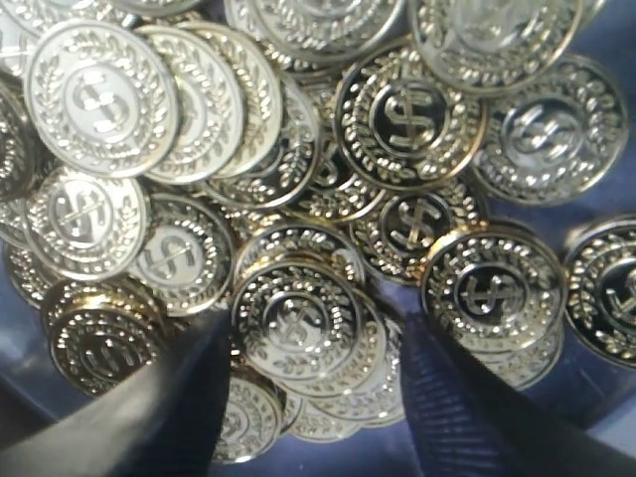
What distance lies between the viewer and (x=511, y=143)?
0.109 metres

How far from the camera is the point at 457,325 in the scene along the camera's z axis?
0.409ft

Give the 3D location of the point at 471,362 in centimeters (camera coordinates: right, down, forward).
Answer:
(2.9, 2.7, 9.2)

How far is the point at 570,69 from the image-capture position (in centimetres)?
10.2

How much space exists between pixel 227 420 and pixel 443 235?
7.9cm

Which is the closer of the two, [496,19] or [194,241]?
[496,19]

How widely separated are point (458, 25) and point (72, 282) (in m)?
0.111

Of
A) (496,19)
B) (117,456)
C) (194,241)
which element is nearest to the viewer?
(117,456)

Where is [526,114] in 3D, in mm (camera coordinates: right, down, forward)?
(45, -22, 106)

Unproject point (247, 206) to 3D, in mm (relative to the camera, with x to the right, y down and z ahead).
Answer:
(-17, -3, 120)

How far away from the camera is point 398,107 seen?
0.355 feet

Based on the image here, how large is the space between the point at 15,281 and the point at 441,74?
0.119m

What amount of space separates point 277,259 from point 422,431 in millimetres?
51

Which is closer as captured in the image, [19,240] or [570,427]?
[570,427]

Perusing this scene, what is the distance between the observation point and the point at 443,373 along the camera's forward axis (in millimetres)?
89

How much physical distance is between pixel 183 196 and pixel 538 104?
0.273 feet

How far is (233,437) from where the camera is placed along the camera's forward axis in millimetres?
140

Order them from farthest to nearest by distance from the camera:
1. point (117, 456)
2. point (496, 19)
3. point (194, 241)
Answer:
point (194, 241)
point (496, 19)
point (117, 456)

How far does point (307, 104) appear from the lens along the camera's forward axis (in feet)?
0.359

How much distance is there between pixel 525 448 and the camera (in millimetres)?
66

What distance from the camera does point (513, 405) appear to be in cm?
7.8

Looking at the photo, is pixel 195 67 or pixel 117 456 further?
pixel 195 67
